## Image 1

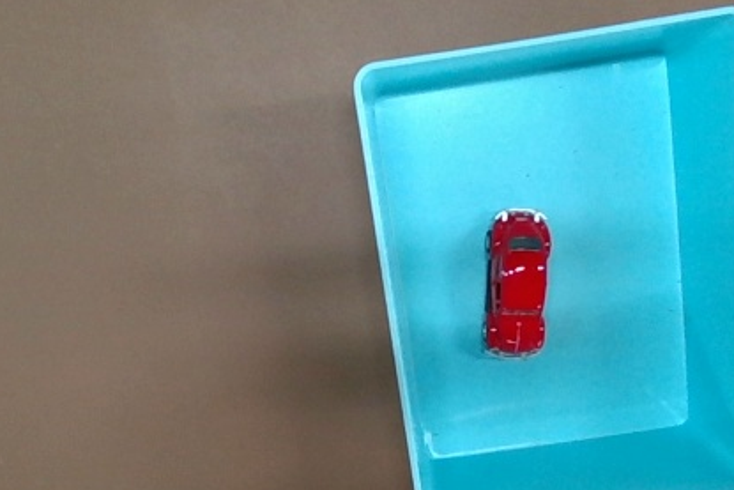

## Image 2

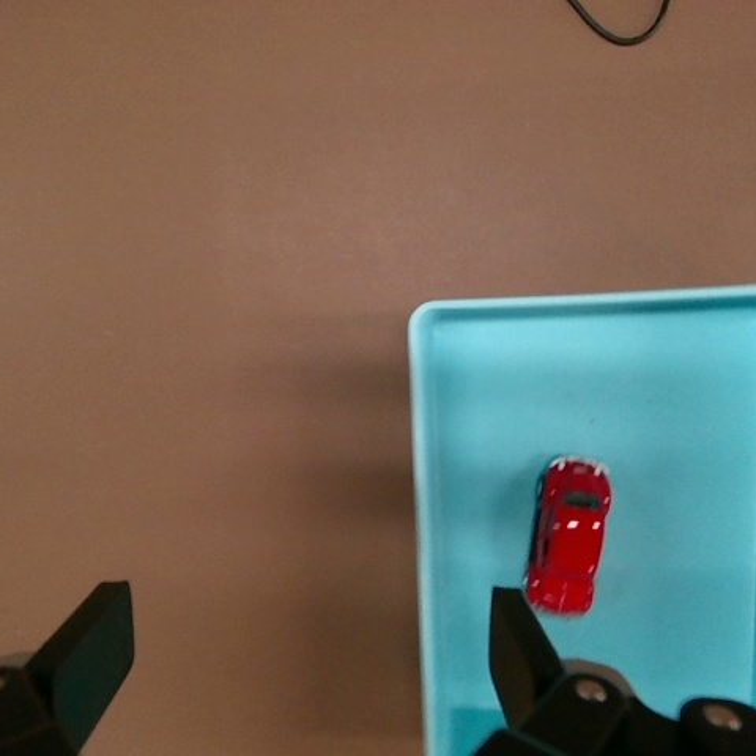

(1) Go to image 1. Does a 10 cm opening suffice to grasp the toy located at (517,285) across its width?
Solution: yes
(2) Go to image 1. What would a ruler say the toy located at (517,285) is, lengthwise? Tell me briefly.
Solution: I'd guess 11.0 cm.
